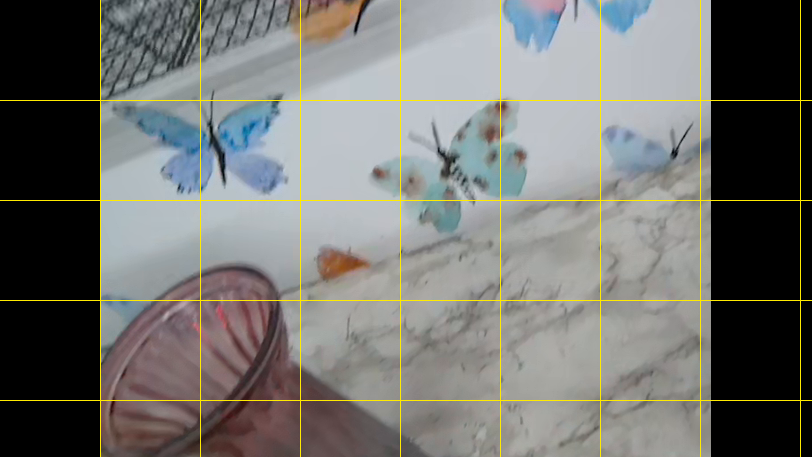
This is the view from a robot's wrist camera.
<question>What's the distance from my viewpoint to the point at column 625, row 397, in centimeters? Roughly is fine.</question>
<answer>40 cm</answer>
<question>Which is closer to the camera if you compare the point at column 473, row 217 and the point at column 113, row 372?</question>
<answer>the point at column 113, row 372</answer>
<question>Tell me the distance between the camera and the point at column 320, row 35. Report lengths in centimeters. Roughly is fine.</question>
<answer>50 cm</answer>
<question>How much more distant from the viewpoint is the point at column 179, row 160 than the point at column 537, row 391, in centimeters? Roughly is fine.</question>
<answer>15 cm</answer>
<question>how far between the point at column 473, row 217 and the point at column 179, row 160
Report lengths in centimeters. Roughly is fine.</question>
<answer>27 cm</answer>
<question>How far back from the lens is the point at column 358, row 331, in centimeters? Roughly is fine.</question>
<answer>56 cm</answer>
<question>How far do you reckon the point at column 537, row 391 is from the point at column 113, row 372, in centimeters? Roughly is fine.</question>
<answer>27 cm</answer>
